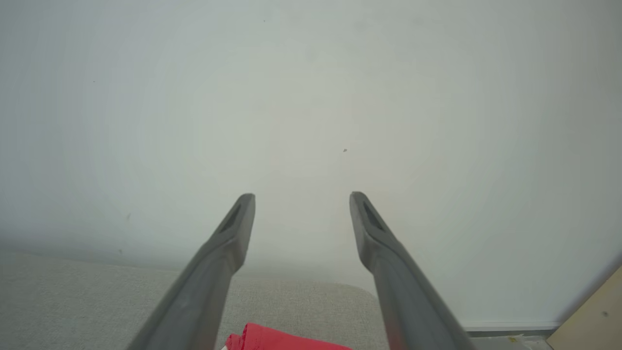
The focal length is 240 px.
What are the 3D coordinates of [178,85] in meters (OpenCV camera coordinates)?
(-0.206, -0.164, 0.359)

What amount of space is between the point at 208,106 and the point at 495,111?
492mm

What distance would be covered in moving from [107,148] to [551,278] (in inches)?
41.69

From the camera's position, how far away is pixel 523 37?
0.369 m

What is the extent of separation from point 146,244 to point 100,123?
0.237 m

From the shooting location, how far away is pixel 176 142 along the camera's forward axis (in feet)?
1.289

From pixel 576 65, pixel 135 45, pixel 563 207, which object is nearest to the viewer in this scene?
pixel 135 45

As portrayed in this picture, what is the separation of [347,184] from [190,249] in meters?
0.341

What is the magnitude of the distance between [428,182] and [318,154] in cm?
22.3

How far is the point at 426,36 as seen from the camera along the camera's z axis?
357 millimetres

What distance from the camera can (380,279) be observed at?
78 mm

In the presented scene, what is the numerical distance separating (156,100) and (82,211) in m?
0.268

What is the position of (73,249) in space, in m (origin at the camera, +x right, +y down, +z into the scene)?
(-0.485, 0.116, 0.460)

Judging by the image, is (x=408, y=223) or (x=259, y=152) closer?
(x=259, y=152)

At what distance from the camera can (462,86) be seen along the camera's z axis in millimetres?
394

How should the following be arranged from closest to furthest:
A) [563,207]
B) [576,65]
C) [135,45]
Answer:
1. [135,45]
2. [576,65]
3. [563,207]

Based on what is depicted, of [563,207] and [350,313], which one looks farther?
[563,207]

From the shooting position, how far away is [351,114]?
1.302 ft

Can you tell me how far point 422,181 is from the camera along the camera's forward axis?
458mm

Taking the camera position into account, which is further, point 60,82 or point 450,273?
point 450,273

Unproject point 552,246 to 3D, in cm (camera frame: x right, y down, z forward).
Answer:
(59.0, 13.4, 56.2)

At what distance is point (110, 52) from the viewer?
334 mm

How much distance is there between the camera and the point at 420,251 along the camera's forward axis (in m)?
0.528
